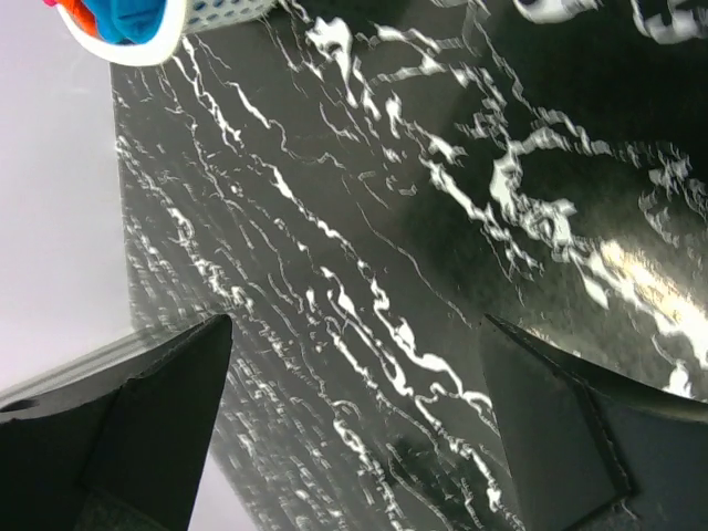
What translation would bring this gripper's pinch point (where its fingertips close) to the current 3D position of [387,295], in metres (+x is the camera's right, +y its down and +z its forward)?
(0.023, -0.001, 0.161)

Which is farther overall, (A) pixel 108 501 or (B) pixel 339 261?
(B) pixel 339 261

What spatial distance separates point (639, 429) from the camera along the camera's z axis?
0.215 feet

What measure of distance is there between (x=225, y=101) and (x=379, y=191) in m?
0.187

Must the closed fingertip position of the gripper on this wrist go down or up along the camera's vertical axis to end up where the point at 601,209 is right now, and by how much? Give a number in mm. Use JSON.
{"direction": "up", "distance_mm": 46}

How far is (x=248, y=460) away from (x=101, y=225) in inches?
18.01

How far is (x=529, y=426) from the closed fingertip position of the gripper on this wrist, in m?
0.064

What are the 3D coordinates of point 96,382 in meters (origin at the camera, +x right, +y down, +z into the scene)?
(-0.055, 0.023, 0.089)

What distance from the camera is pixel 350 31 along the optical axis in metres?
0.252

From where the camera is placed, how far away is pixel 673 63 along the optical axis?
0.153m

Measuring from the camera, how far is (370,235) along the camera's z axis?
0.302m

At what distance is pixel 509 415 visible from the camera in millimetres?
122

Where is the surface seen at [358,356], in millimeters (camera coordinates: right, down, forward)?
(0, 73, 364)

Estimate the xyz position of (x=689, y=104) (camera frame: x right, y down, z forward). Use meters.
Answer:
(0.119, -0.060, 0.154)

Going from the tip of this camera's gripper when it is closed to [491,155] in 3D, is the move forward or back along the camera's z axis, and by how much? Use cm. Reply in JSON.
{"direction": "forward", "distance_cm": 6.7}

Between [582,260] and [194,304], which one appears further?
[194,304]

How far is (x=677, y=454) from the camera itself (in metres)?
0.058

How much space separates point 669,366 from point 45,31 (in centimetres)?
63.3

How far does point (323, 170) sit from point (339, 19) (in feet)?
0.319

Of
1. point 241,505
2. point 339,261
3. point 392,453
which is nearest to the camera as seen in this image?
point 339,261

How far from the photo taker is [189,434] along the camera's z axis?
4.46 inches

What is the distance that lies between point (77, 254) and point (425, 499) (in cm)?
67.6

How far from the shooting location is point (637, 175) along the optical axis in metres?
0.173

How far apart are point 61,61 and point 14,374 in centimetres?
63.9

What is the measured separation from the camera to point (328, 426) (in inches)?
17.78

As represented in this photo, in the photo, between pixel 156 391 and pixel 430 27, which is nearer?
pixel 156 391

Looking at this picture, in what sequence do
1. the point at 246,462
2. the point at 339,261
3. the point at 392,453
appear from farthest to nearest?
the point at 246,462
the point at 392,453
the point at 339,261
